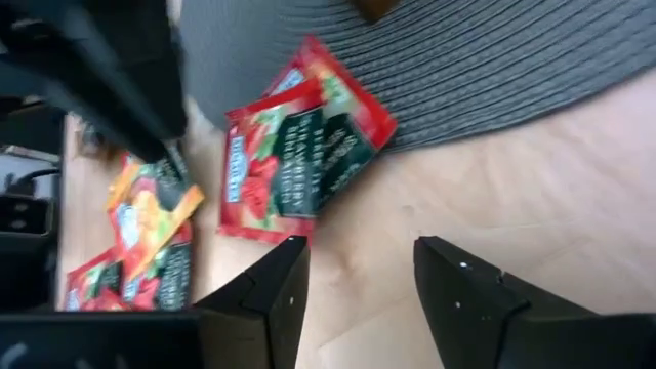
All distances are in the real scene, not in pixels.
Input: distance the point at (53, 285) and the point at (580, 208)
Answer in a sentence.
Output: Taking depth into account, the point at (53, 285) and the point at (580, 208) are 37 cm apart.
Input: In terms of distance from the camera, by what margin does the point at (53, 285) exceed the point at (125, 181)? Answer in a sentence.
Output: Relative to the camera, the point at (53, 285) is deeper than the point at (125, 181) by 6 cm.
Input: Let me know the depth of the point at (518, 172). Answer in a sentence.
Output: The range from the camera to the point at (518, 172) is 10 cm.
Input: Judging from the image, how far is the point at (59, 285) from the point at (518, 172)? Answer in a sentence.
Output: Going straight from the point at (59, 285) to the point at (518, 172) covers 35 cm.
